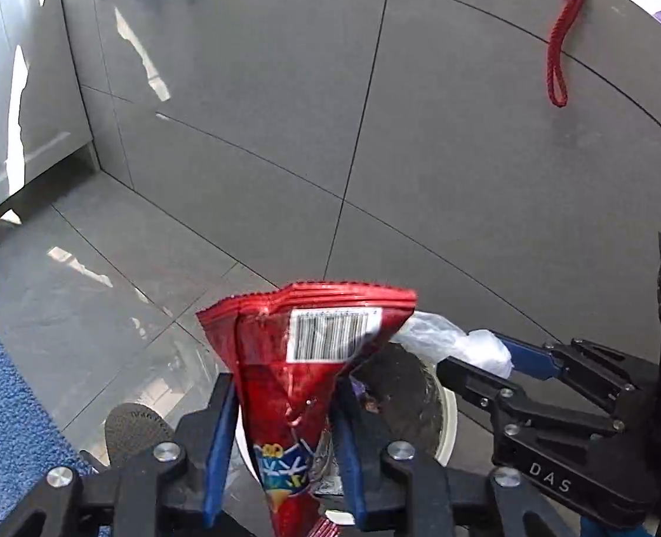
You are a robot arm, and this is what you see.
- At what distance from the camera does point (244, 14) appear, in cm?
- 36.3 cm or so.
- Between point (132, 93) and the red wrapper @ (299, 363), which is at greater depth?
- Point (132, 93), by depth.
- Depth estimate for point (368, 89), please. Measure in cm.
- Roughly 36.5 cm from the viewpoint.
- farther from camera: point (192, 57) or point (553, 489)?
- Farther: point (192, 57)
- So which is further, point (469, 92) or point (277, 287)?
- That's point (277, 287).
